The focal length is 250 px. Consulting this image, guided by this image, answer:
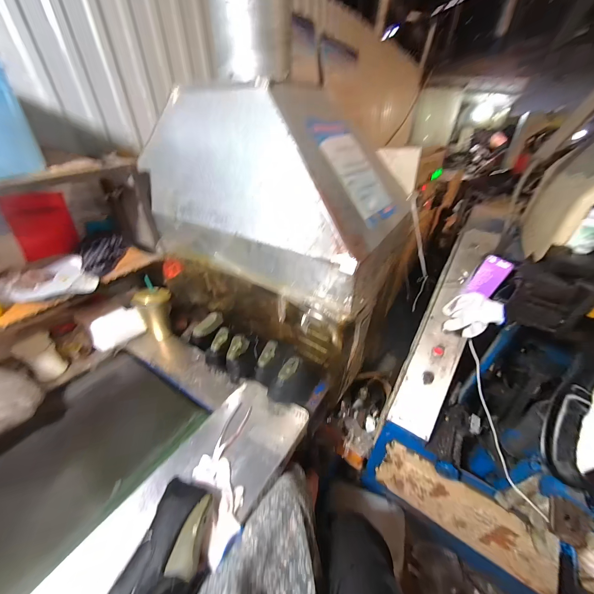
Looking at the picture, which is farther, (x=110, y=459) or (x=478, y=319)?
(x=110, y=459)

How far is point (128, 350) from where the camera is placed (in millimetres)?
895

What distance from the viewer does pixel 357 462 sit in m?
1.09

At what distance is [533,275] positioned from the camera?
0.61 meters

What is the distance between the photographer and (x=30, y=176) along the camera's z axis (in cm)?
61.2

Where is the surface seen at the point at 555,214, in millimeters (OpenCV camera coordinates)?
(656, -210, 643)

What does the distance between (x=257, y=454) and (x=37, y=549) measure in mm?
646

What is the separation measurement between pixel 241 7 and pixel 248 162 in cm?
33.8

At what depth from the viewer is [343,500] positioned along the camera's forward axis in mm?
1194

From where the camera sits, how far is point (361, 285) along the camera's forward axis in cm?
58.5

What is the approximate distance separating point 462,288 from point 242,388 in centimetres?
75.2

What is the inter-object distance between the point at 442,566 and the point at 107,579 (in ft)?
3.61

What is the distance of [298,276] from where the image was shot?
0.63m

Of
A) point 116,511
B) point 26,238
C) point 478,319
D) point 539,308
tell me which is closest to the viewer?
point 116,511

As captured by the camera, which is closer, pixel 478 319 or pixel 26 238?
pixel 478 319

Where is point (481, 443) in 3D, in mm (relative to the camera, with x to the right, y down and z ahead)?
(597, 473, 816)

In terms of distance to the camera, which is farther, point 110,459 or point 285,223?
point 110,459

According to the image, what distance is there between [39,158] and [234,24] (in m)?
0.56

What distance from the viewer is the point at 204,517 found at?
465mm

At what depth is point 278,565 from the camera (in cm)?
43.1

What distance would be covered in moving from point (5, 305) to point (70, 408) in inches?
12.97

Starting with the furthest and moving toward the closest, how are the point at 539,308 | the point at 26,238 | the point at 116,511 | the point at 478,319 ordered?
the point at 26,238
the point at 478,319
the point at 539,308
the point at 116,511

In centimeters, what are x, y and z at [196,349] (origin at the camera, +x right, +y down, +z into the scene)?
(-37.0, 19.2, 92.8)
